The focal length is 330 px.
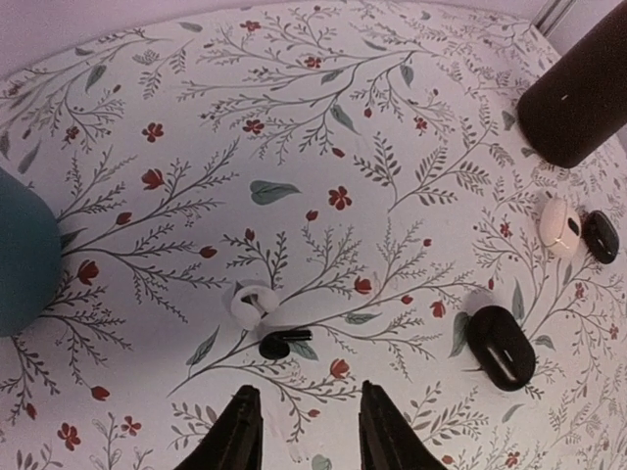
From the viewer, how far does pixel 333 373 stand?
0.183m

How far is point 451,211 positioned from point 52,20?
38.5 centimetres

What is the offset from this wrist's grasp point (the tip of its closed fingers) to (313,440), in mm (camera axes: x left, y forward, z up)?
(-2, 73, -69)

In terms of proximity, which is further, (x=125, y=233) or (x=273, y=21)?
(x=273, y=21)

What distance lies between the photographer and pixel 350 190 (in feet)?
0.745

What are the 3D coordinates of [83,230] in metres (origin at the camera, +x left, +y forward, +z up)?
(0.148, 0.184, 0.000)

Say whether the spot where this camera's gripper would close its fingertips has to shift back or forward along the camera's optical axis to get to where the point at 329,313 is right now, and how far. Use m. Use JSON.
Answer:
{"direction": "forward", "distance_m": 0.101}

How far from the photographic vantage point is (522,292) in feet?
0.737

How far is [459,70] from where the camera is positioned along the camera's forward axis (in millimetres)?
304

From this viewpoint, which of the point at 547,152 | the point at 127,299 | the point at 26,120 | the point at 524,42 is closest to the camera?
the point at 127,299

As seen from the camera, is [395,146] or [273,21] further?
[273,21]

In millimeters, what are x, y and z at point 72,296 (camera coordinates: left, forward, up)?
(148, 169, -41)

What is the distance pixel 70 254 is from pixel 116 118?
0.353 feet

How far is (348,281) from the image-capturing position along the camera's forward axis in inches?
8.04

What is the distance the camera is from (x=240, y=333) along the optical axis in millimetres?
182

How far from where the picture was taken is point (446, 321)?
0.675ft

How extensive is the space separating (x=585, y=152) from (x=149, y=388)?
416 mm

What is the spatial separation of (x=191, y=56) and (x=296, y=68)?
0.092 meters

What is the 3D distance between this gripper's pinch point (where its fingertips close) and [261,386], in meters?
0.092

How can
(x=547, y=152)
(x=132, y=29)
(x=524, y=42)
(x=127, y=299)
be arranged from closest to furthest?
(x=127, y=299), (x=132, y=29), (x=547, y=152), (x=524, y=42)

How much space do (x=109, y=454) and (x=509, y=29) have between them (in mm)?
648

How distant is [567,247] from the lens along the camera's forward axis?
0.736ft

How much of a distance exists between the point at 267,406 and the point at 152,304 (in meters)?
0.089

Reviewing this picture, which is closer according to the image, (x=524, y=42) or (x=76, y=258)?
(x=76, y=258)

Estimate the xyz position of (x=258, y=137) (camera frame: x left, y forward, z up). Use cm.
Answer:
(3.7, 22.9, 6.6)

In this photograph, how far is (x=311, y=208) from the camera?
21.7cm

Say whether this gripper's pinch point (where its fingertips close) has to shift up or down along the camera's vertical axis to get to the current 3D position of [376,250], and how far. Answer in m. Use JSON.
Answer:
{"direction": "up", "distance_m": 0.039}
